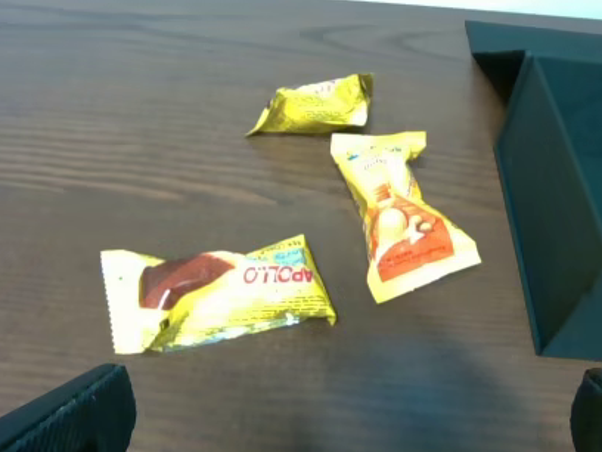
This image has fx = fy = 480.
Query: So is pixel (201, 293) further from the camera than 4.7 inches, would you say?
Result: yes
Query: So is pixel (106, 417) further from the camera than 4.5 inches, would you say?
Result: no
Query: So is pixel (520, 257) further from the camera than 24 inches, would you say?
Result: no
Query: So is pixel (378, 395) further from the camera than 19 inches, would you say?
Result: no
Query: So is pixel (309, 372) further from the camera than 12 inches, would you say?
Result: no
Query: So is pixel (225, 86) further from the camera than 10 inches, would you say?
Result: yes
